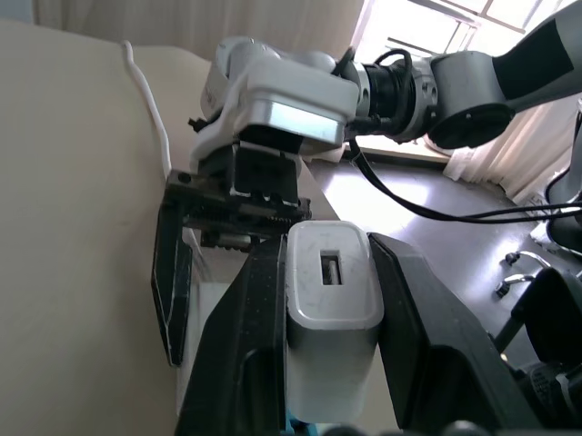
What's the distance to the white charger at pixel (333,313) from the camera position? Report lengths in centimeters. Tell me briefly.
About 8 cm from the camera.
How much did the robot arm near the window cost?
The photo can't tell us what the robot arm cost.
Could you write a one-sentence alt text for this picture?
A black gripper holds a small white device with a slot in its end, while a white robot arm with another black gripper reaches over a pale table in a room with a bright window.
please estimate depth for point (129,93)
Report lengths in centimeters. Tell me briefly.
The depth is 39 cm.
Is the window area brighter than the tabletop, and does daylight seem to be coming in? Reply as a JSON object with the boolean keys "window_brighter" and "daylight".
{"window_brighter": true, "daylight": true}
